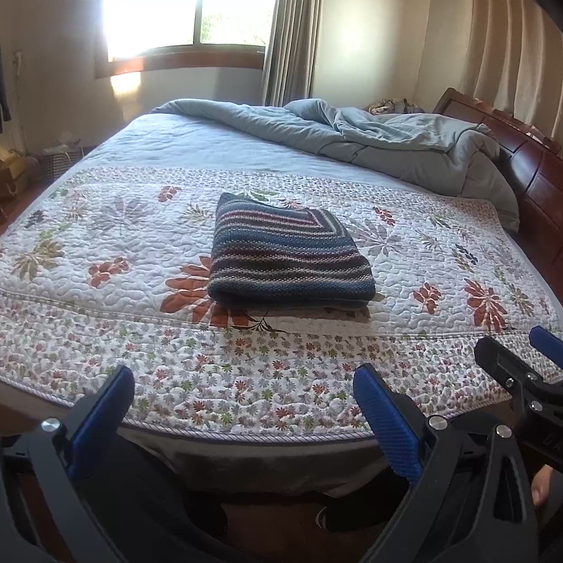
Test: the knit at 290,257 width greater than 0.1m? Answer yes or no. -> Yes.
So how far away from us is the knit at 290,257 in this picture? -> 41.0cm or so.
